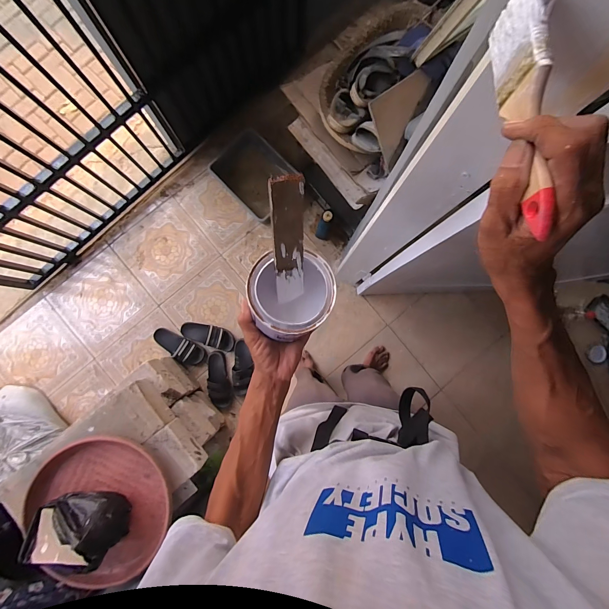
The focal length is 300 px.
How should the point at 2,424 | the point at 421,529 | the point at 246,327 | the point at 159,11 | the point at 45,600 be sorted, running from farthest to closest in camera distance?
1. the point at 2,424
2. the point at 45,600
3. the point at 159,11
4. the point at 246,327
5. the point at 421,529

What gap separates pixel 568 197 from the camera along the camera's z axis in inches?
7.70

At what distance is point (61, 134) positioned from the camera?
180.3 cm

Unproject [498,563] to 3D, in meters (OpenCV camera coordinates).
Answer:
(0.143, 0.191, 0.220)

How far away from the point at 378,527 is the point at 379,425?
234 mm

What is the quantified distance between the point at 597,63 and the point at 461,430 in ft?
4.981

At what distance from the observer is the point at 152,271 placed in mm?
1503

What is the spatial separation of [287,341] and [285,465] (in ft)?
0.594

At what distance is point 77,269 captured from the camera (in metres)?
1.519

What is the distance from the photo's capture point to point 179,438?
1083 mm

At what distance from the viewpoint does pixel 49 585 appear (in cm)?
110.7

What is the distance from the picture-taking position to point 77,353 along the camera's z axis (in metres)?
1.488

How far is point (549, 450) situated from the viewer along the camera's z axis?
11.83 inches

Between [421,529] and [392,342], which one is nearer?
[421,529]

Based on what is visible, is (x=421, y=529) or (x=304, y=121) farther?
(x=304, y=121)

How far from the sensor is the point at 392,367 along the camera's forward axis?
1.434 metres

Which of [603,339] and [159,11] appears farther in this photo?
[603,339]

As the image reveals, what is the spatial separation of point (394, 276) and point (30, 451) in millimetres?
1864

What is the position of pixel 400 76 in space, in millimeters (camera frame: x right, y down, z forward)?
(291, -695, 907)

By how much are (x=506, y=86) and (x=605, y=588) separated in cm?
37.5

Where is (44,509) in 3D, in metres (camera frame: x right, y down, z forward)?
(-0.822, 0.646, 0.941)

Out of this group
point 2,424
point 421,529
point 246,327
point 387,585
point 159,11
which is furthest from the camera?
point 2,424

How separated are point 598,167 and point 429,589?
0.995ft
